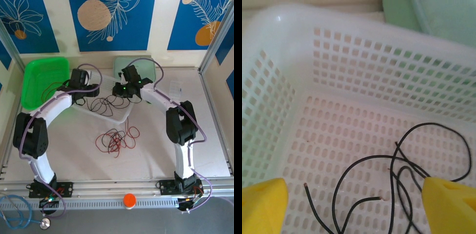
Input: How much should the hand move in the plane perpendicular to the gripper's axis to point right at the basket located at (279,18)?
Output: left by 2.7 inches, up by 3.0 inches
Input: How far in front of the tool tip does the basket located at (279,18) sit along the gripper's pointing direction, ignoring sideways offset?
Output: 4.8 inches
